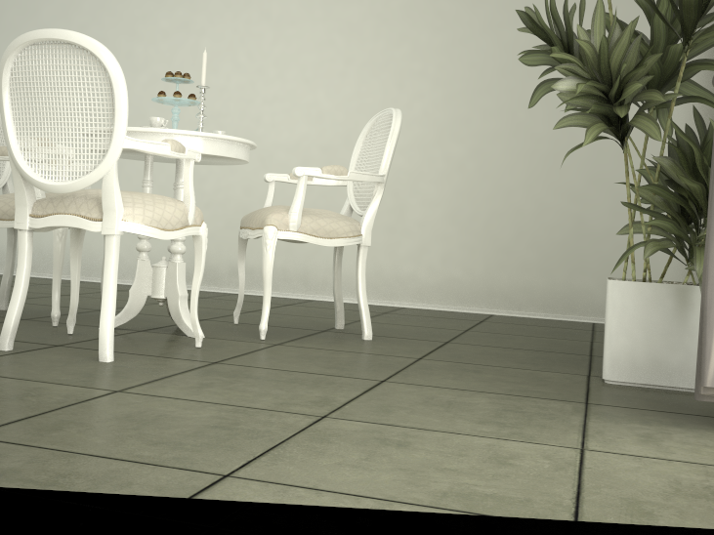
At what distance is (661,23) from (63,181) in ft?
7.36

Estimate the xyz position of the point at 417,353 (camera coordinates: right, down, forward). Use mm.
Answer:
(240, 342, 3461)

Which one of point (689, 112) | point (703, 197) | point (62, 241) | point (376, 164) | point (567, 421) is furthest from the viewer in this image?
point (689, 112)

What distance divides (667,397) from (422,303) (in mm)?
3013

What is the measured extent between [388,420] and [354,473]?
512 millimetres

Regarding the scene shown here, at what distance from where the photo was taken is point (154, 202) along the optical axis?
2.99 metres

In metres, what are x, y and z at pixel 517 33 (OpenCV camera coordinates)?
(1.04, -1.51, 5.54)

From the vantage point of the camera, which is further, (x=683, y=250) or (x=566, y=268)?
(x=566, y=268)

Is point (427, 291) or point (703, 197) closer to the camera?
point (703, 197)

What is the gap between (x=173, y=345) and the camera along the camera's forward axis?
10.8 feet

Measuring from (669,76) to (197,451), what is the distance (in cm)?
240

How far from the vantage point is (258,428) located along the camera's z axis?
2001 mm

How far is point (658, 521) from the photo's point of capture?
150 cm

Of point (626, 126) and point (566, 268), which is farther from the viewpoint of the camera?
point (566, 268)

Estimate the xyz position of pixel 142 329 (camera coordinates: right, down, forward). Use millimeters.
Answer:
(-925, 266, 3701)

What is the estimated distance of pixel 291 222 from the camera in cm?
361

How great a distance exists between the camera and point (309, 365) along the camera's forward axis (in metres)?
2.98

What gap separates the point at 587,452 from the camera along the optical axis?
1973 mm

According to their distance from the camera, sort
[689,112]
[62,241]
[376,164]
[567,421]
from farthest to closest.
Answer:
1. [689,112]
2. [376,164]
3. [62,241]
4. [567,421]

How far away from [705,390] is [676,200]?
0.81 m

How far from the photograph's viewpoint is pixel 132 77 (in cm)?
630

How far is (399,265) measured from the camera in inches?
227

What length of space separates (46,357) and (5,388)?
1.76ft
